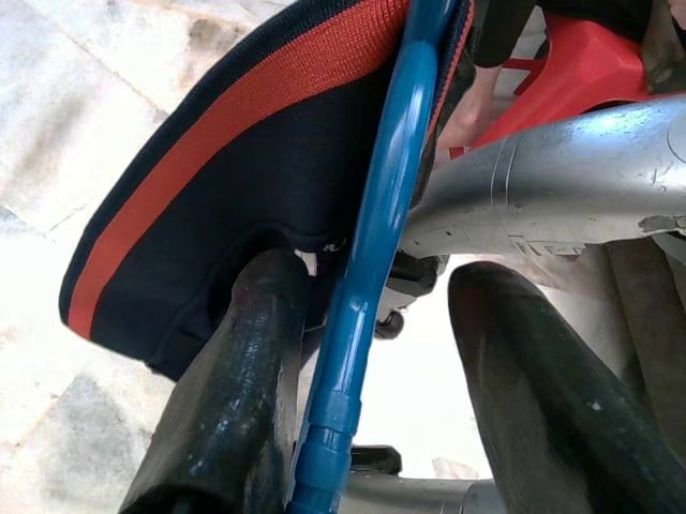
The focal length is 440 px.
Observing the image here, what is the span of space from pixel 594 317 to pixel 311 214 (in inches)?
40.04

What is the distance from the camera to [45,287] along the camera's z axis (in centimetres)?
67.1

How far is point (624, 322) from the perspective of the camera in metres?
0.968

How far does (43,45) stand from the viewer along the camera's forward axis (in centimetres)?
77.9

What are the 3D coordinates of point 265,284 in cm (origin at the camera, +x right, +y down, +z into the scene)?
(-1.5, 0.5, 8.1)

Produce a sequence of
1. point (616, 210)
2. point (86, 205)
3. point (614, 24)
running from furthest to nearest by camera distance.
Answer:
point (86, 205) > point (614, 24) > point (616, 210)

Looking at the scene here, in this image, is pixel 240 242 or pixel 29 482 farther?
pixel 29 482

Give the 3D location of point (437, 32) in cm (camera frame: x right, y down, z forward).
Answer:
(1.9, -4.7, 9.0)

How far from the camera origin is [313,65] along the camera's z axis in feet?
0.319

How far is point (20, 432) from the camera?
2.007ft

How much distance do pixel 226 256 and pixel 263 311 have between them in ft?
0.250

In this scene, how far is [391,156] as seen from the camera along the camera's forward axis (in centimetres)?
9.2

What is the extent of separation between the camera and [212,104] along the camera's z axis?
4.16 inches

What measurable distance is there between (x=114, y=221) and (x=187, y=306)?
0.044 meters

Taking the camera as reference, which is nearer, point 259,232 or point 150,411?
point 259,232

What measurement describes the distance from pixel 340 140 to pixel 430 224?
0.960ft

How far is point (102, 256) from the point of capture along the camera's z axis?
15.1cm

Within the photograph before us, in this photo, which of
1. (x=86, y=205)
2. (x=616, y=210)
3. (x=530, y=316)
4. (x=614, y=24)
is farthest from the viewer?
(x=86, y=205)

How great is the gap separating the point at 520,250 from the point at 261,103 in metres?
0.301

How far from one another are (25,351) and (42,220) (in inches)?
8.24

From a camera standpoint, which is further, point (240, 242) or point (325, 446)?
point (240, 242)

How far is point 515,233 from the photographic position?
34.1 cm

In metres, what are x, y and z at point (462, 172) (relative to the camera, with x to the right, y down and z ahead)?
(0.098, -0.071, 0.361)
